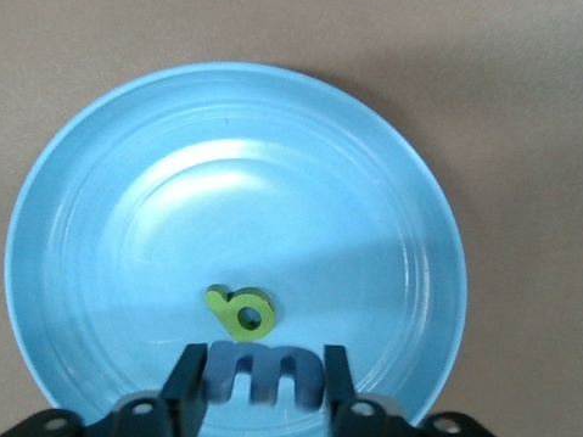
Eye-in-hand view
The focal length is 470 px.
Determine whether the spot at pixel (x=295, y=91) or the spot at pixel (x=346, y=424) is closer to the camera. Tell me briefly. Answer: Closer: the spot at pixel (x=346, y=424)
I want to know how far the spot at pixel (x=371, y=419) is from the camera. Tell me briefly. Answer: 0.114 m or so.
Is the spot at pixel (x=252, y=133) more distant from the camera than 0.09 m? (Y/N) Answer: Y.
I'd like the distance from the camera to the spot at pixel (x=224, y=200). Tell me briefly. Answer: Roughly 0.215 m from the viewpoint.
